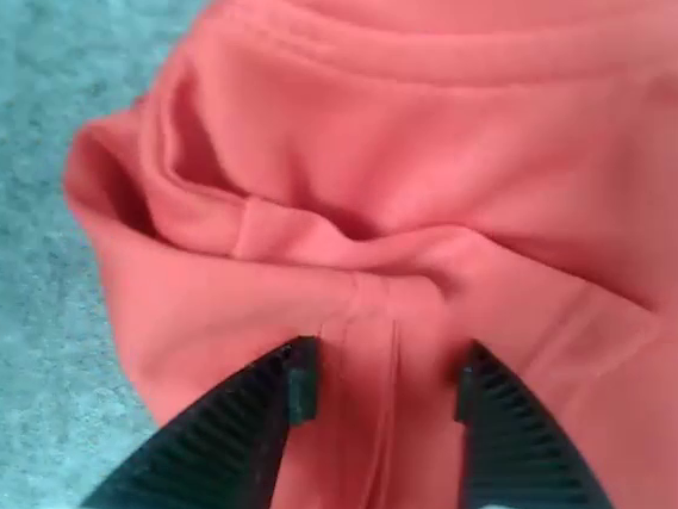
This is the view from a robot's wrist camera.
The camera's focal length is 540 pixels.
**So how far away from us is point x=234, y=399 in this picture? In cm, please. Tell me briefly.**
Point x=234, y=399 lies at roughly 10.5 centimetres from the camera.

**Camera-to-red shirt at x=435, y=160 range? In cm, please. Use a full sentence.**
The camera sees the red shirt at x=435, y=160 at a depth of 11.8 centimetres.

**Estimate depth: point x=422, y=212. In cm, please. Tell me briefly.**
The depth of point x=422, y=212 is 12.0 centimetres.

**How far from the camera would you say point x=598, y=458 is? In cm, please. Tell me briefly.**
The distance from the camera to point x=598, y=458 is 13.7 centimetres.

